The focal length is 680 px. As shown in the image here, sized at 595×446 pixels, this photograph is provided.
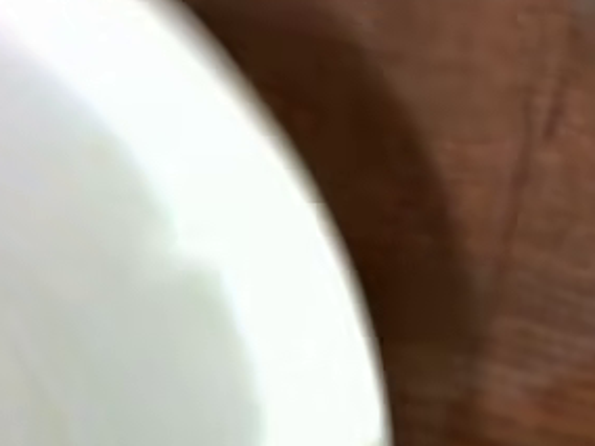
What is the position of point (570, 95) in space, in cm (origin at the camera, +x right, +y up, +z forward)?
(3.9, 1.8, 9.4)

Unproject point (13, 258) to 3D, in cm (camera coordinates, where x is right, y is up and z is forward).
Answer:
(-4.4, -0.6, 11.1)

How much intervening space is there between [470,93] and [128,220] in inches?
2.13

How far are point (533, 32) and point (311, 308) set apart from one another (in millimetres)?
51

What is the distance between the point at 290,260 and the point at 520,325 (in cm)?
3.6

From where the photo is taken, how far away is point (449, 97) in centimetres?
9.7

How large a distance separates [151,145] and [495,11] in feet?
0.175

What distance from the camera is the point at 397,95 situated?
99 millimetres

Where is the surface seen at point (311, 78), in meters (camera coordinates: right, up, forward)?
(0.002, 0.021, 0.101)

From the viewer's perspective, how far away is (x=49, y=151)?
107mm

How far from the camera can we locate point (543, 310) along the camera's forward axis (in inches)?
3.83

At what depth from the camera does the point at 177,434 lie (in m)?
0.109

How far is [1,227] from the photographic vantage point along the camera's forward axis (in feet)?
0.364

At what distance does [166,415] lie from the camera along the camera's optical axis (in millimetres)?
109

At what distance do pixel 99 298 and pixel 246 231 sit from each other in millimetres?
26

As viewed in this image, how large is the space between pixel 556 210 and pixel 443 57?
0.028m

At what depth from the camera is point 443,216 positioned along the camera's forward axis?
0.099 m

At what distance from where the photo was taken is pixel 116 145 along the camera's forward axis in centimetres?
10.4
